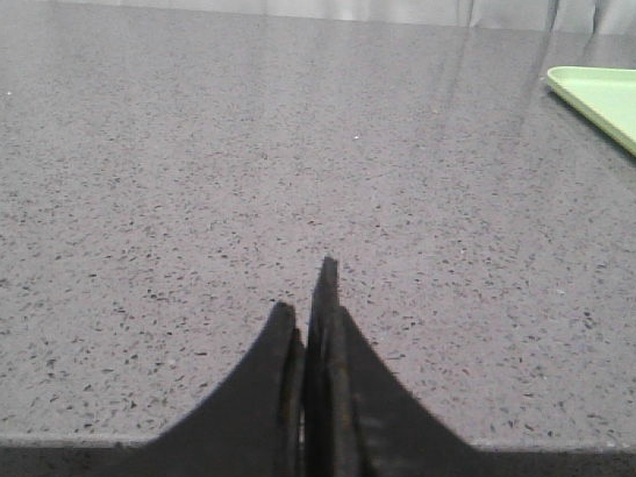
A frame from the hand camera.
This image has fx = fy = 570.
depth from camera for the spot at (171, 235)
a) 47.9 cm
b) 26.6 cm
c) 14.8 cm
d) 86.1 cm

b)

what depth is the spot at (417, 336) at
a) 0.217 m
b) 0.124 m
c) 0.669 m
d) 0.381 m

a)

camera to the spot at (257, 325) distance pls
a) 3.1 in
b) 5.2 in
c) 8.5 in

c)

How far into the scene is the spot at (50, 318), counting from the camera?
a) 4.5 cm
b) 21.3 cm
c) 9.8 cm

b)

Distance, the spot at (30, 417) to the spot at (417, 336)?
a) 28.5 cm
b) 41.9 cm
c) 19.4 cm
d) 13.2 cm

d)

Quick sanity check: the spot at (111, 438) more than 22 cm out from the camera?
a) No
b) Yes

a)

